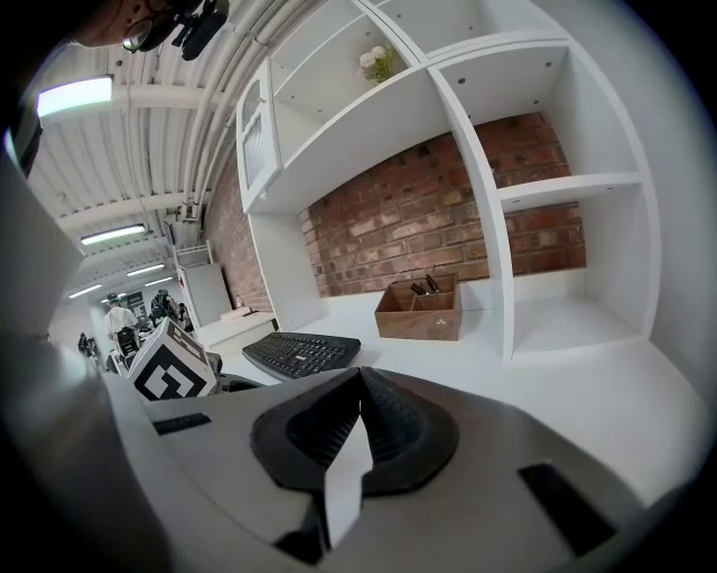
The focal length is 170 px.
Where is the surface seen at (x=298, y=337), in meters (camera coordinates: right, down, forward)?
(-0.176, 0.157, 0.461)

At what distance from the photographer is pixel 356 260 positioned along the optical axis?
723mm

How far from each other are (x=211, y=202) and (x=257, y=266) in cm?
211.8

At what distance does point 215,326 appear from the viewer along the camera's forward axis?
4.873ft

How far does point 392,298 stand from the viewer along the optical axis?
0.491 meters

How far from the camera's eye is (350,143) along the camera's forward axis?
0.359 m

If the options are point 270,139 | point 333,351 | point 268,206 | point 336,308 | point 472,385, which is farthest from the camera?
point 336,308

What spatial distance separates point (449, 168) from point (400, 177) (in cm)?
16.8

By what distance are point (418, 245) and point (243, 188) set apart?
2.310 ft

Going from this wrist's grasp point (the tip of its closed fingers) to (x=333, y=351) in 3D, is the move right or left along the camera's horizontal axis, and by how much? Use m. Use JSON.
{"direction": "left", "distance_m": 0.046}

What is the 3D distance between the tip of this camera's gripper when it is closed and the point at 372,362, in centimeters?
26.2

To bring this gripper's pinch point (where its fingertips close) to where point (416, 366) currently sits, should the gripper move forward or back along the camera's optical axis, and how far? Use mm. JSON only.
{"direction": "forward", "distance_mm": 184}

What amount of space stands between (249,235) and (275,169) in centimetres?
127.2

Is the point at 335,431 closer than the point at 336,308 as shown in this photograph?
Yes

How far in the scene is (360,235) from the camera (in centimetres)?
68.1

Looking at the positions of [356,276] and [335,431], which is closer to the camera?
[335,431]

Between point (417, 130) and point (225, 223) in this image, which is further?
point (225, 223)

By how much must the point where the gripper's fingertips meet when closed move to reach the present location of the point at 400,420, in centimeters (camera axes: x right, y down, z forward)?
(2.6, 1.1, -4.2)

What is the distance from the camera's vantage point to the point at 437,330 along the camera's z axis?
0.337 meters

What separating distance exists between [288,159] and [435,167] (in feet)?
1.475

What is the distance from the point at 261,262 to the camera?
0.607 meters

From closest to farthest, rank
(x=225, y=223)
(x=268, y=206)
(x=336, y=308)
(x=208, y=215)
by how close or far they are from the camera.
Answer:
(x=268, y=206) → (x=336, y=308) → (x=225, y=223) → (x=208, y=215)

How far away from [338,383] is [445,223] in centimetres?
55.0

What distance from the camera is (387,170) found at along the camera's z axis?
0.543 metres

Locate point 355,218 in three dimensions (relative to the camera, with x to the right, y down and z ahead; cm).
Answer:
(-1.6, -26.6, 67.2)

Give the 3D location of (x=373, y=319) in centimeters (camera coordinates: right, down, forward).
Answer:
(4.9, 12.6, 57.5)

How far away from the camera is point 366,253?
0.686m
